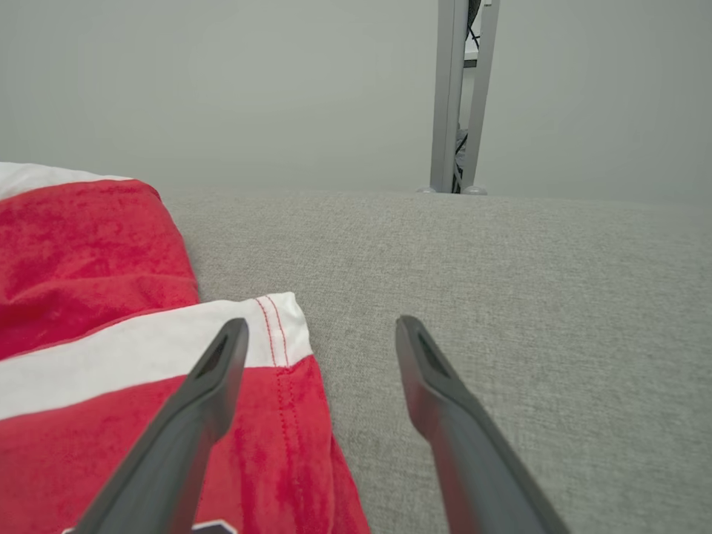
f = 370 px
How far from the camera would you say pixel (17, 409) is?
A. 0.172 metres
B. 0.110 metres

B. 0.110 metres

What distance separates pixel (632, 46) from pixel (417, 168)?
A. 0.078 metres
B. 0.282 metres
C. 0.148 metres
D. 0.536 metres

B. 0.282 metres

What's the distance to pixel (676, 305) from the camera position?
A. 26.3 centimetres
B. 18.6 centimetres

B. 18.6 centimetres

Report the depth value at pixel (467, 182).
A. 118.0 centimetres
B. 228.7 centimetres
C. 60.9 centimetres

C. 60.9 centimetres

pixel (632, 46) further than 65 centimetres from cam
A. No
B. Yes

A. No

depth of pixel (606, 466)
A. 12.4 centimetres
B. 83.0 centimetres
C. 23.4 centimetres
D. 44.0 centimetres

A. 12.4 centimetres

